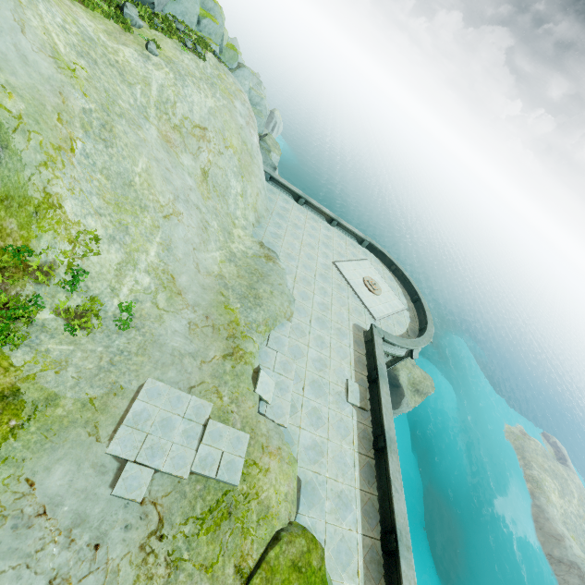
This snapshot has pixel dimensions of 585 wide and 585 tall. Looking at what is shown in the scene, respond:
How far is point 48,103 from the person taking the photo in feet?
29.6

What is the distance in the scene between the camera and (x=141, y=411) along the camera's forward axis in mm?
9133

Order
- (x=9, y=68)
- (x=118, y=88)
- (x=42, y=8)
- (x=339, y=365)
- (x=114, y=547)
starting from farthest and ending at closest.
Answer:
(x=339, y=365), (x=118, y=88), (x=42, y=8), (x=9, y=68), (x=114, y=547)

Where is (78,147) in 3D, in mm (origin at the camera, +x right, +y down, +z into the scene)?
(-7103, -4815, 9750)

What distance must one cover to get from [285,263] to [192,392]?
11146 mm

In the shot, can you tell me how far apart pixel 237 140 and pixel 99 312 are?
47.2ft

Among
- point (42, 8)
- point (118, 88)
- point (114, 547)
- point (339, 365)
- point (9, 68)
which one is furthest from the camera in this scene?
point (339, 365)

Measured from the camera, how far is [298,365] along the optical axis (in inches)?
584

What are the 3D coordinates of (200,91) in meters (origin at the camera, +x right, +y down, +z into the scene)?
(-5.28, -11.49, 16.86)

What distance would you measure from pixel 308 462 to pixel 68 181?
1321cm

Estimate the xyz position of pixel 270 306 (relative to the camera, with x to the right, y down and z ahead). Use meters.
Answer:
(-1.16, 0.72, 15.59)

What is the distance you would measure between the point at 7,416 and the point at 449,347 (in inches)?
2472

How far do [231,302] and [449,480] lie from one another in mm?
37333

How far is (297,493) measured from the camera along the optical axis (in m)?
11.0

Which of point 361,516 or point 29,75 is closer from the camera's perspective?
point 29,75

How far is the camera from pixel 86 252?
32.8ft

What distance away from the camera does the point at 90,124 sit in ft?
33.7

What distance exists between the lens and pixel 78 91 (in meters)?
10.0

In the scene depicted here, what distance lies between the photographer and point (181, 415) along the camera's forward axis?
9.73 metres

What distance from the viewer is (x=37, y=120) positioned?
28.1 feet

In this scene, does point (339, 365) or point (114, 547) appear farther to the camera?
point (339, 365)

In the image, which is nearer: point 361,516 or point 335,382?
point 361,516

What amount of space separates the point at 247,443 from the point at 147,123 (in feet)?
46.8
